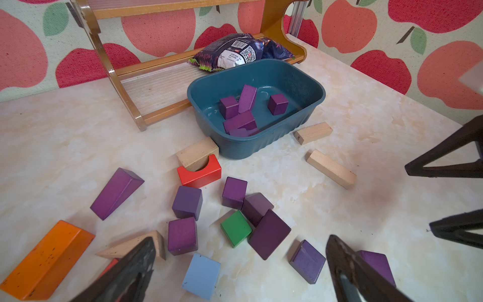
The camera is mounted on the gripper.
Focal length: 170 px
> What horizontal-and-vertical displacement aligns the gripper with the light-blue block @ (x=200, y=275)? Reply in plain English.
Move the gripper 3.7 centimeters to the left and 9.4 centimeters down.
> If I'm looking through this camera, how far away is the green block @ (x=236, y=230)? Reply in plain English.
It's 20.9 centimeters away.
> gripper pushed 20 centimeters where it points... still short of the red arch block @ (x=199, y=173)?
no
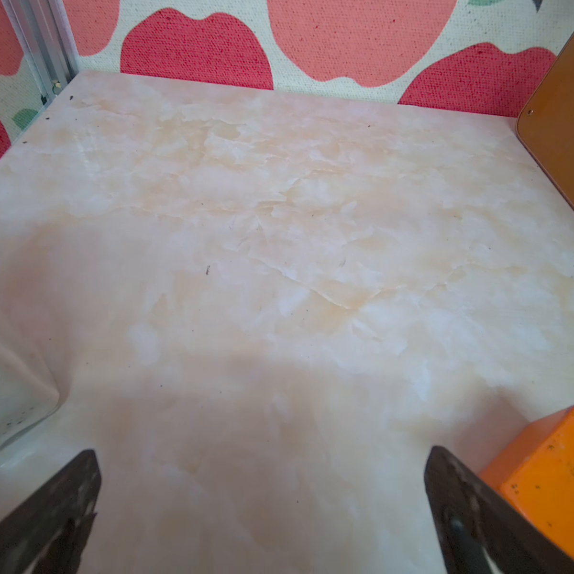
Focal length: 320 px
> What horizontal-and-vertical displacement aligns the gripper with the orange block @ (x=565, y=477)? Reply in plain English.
Move the gripper 11.8 centimeters to the right and 3.1 centimeters down.
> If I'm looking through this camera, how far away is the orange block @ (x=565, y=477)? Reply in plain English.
It's 12.3 centimeters away.
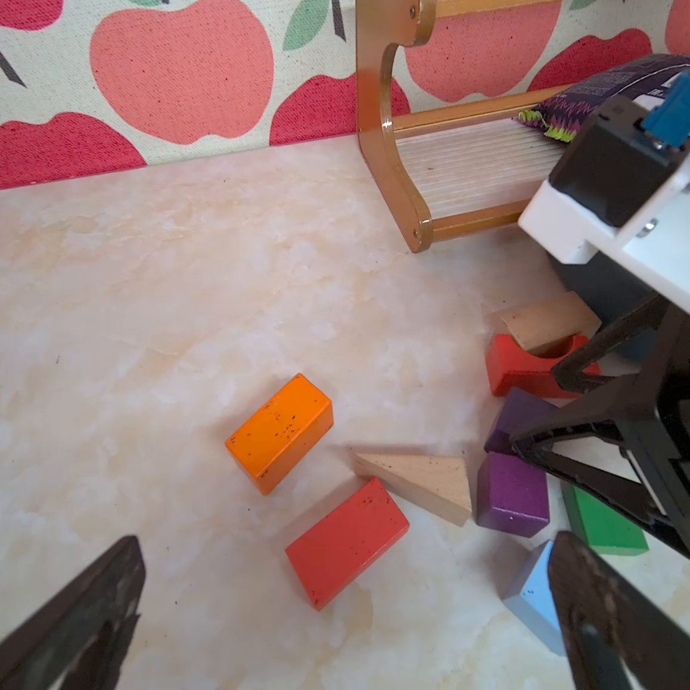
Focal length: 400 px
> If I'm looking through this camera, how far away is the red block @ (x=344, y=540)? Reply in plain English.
It's 20.5 centimeters away.
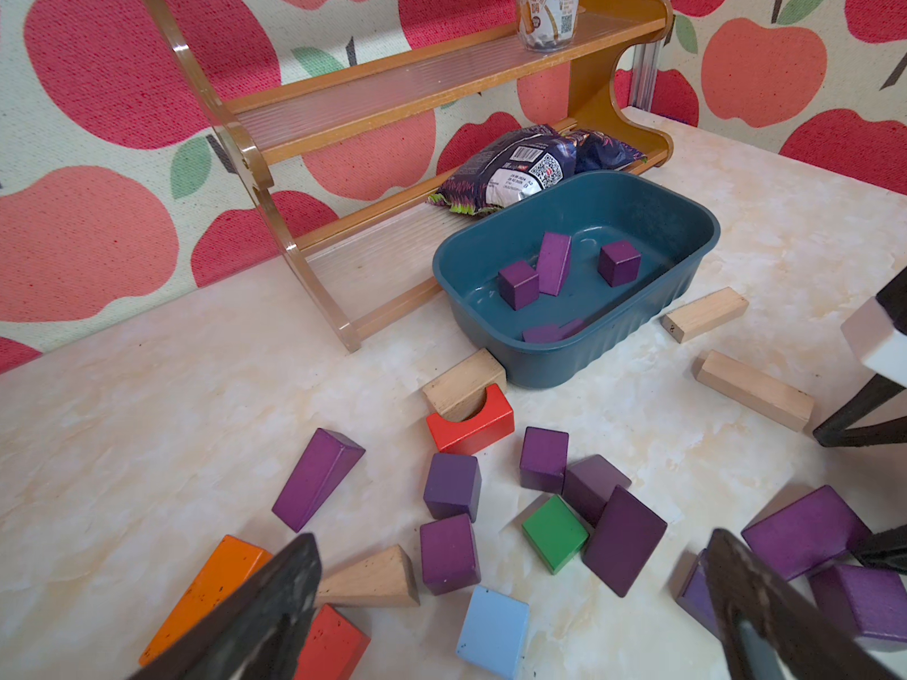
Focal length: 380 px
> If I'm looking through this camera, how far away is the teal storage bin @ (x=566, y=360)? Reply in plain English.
It's 27.5 centimeters away.
